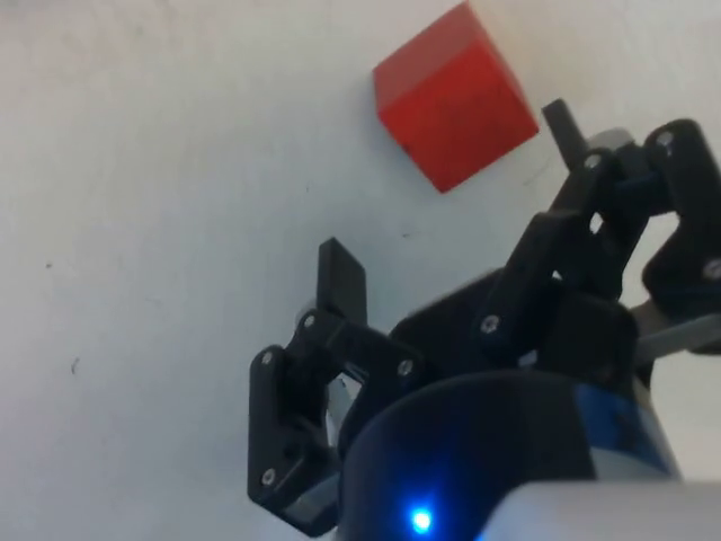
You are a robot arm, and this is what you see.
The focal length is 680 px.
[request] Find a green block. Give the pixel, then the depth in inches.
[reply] This photo doesn't show any green block.
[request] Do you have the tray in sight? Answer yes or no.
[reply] No
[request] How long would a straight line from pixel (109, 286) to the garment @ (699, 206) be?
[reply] I can't spot any garment.
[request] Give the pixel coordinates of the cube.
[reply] (455, 96)
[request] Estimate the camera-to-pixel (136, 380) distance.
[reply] 17.2 in
